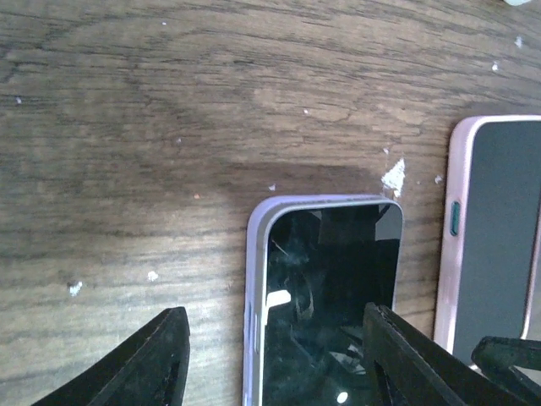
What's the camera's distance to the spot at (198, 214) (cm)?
13.1 centimetres

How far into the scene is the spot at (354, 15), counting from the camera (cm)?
14.3 centimetres

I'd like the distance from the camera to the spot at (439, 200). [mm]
182 millimetres

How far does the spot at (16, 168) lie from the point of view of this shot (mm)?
105 millimetres

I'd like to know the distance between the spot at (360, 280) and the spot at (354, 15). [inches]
4.5 inches

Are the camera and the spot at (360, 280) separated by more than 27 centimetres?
No

